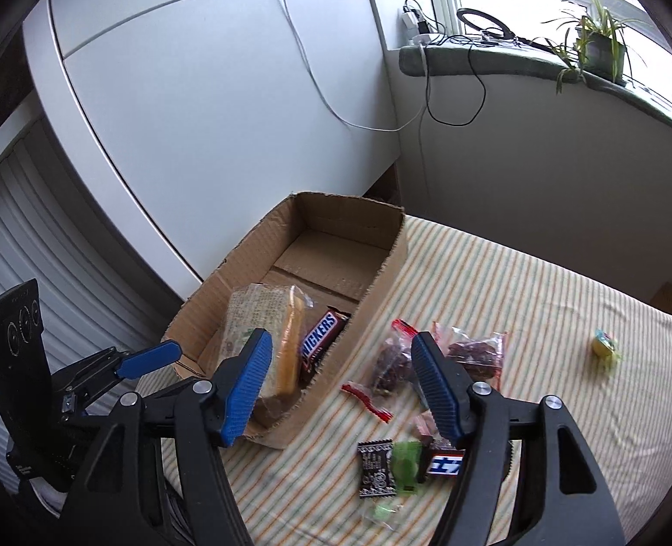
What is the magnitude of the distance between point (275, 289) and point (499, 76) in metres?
0.59

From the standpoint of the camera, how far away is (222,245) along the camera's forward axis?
1.210ft

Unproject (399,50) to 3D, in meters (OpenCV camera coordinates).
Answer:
(0.148, -0.522, 0.454)

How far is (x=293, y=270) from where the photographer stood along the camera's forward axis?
0.33 meters

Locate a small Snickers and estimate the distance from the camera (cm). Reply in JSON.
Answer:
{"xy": [443, 463], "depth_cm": 14.7}

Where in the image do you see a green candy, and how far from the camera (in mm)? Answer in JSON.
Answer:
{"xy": [405, 465], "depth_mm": 160}

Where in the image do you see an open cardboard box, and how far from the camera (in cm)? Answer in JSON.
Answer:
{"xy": [380, 274], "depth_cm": 22.0}

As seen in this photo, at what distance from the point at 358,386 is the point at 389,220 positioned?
17.5 centimetres

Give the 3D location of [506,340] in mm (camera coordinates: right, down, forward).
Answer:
(161, 65, 210)

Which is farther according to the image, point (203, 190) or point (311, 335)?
point (203, 190)

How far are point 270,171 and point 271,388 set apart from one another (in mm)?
323

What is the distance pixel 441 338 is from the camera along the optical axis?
208 mm

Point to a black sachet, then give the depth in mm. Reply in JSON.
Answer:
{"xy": [375, 470], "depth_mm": 165}

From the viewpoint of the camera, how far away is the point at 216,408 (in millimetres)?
68

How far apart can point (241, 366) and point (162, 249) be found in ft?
0.92

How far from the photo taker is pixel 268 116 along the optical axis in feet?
1.14

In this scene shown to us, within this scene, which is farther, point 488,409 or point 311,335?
point 311,335

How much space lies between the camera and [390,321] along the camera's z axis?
10.17 inches

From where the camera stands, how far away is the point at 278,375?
0.20 metres

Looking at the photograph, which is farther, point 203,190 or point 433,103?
point 433,103

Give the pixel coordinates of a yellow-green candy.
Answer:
(603,344)

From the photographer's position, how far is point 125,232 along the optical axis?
236mm

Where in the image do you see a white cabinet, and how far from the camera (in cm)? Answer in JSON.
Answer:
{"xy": [208, 123], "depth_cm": 27.8}
